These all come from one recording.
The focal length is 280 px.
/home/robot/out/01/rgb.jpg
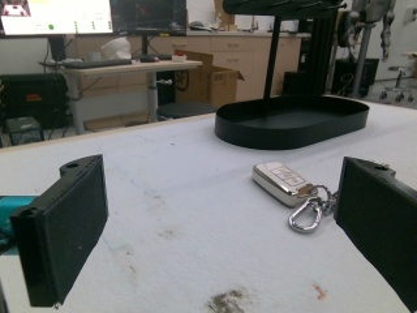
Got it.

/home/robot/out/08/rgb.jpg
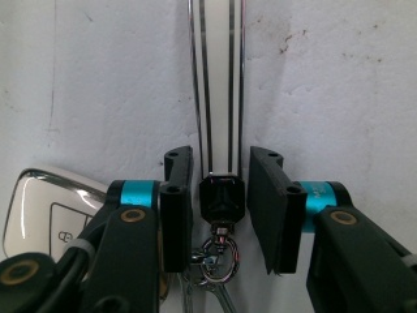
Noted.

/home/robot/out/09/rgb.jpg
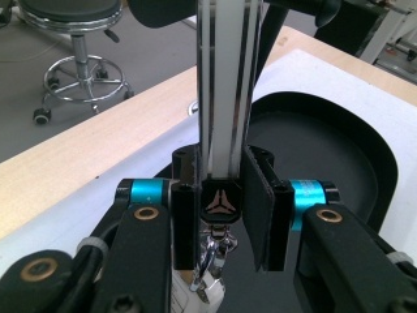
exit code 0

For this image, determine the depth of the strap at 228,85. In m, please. 0.08
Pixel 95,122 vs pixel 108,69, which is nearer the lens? pixel 95,122
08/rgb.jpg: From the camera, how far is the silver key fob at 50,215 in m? 0.10
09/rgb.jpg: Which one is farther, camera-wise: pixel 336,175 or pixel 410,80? pixel 410,80
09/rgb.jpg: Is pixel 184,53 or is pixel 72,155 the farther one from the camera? pixel 184,53
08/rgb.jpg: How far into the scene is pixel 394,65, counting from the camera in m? 0.10
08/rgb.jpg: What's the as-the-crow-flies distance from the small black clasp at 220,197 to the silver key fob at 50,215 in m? 0.06
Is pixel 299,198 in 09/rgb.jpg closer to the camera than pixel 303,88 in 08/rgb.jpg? Yep.
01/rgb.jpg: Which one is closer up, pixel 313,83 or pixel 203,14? pixel 313,83
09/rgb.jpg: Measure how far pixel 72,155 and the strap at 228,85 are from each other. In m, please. 0.24
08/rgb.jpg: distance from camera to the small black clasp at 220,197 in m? 0.09
